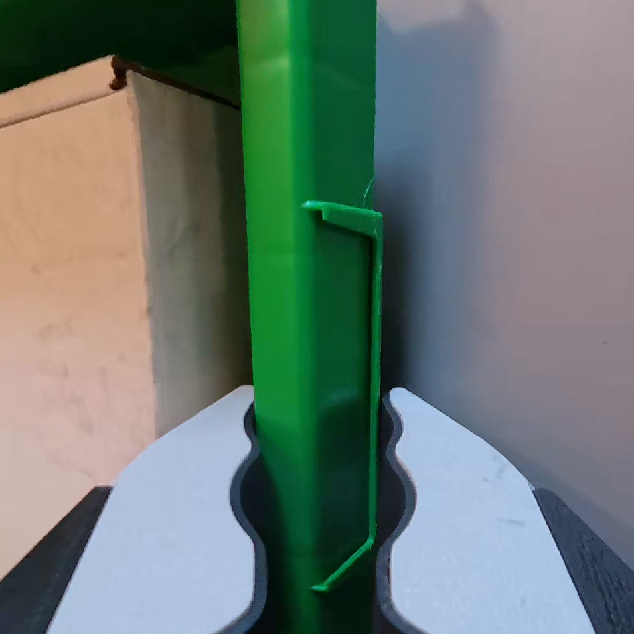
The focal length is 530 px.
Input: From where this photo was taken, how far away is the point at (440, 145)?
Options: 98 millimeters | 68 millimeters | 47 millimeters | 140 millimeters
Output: 140 millimeters
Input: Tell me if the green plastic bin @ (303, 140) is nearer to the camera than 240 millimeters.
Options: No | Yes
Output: Yes
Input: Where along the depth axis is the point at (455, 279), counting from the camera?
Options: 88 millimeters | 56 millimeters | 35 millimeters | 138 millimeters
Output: 138 millimeters
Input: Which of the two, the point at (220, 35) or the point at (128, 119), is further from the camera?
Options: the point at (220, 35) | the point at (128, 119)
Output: the point at (220, 35)
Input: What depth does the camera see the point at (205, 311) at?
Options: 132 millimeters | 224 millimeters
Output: 132 millimeters
